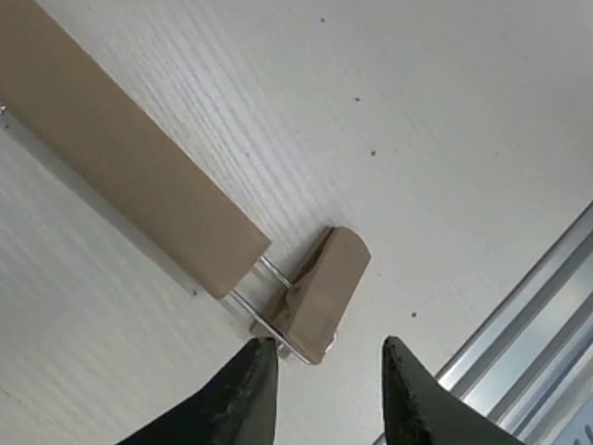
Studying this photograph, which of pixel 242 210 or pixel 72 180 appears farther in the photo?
pixel 242 210

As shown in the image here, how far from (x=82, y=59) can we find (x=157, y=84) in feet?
0.102

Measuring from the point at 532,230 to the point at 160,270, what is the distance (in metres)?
0.191

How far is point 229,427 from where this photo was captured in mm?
90

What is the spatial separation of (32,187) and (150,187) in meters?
0.037

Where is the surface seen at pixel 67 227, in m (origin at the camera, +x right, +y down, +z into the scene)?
(-0.075, 0.002, 0.216)

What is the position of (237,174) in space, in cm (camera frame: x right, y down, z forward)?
(-2.2, -1.8, 24.4)

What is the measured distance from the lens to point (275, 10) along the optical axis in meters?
0.246

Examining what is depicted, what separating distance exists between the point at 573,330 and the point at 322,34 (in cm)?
21.3

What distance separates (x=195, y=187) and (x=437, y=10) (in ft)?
0.449

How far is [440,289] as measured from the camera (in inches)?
11.75

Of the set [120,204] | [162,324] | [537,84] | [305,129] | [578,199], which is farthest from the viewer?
[578,199]

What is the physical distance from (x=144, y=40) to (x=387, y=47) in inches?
3.98

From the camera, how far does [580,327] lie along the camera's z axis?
1.144 ft

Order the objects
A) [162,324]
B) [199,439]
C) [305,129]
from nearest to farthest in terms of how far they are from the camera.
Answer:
[199,439], [162,324], [305,129]

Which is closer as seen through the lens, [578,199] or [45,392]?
[45,392]

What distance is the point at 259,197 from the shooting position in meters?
0.249

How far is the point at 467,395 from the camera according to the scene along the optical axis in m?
0.312

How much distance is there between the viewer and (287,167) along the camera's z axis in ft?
0.834

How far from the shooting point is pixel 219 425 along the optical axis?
90 millimetres

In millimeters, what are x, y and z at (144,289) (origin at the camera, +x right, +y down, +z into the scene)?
(-54, 24, 230)

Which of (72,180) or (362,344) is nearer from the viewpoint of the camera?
(72,180)

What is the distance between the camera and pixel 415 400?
0.328 feet
